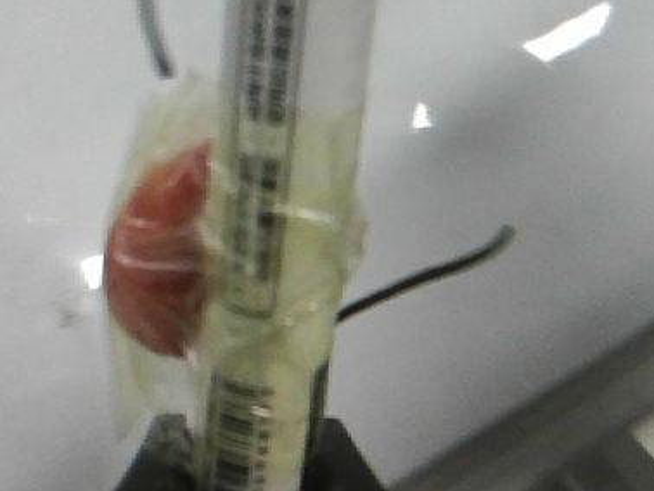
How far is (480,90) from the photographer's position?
8.55 inches

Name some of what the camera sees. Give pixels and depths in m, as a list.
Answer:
- white marker (277,118): 0.069 m

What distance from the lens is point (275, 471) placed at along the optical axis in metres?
0.083

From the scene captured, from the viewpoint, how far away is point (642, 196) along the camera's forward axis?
0.785 feet

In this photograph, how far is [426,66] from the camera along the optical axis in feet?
0.690

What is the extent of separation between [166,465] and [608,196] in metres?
0.170

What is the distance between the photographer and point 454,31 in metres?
0.214

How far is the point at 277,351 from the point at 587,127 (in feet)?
0.576

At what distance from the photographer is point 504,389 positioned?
0.708 feet

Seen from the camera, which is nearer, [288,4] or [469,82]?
[288,4]

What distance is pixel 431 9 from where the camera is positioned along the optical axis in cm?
21.2

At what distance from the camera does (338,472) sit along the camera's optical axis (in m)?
0.096

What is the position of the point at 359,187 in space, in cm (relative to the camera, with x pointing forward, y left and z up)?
(20.0, -0.7, 1.4)

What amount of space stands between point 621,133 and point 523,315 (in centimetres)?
5.8

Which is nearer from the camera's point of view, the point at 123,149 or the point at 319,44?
the point at 319,44

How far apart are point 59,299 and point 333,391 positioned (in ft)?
0.214

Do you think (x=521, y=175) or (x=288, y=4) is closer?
(x=288, y=4)

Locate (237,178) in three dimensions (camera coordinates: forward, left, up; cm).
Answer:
(7.2, 0.8, 0.6)
